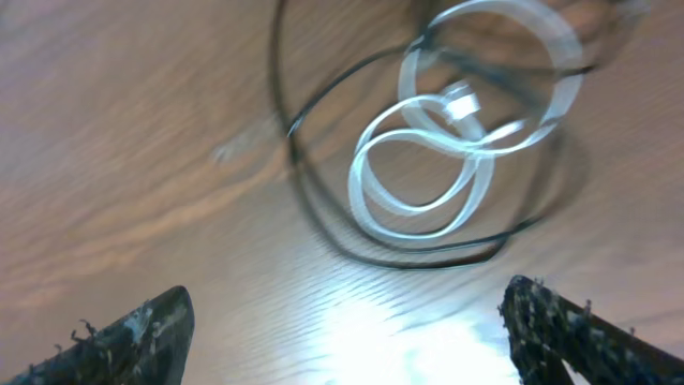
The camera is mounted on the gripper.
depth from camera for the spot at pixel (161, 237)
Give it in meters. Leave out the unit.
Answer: 0.325
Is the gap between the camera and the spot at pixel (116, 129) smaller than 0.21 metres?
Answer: no
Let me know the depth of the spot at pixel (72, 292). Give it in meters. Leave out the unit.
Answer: 0.349
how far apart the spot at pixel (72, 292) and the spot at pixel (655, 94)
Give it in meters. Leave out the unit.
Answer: 0.537
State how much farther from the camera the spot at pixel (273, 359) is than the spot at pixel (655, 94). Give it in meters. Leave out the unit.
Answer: 0.075
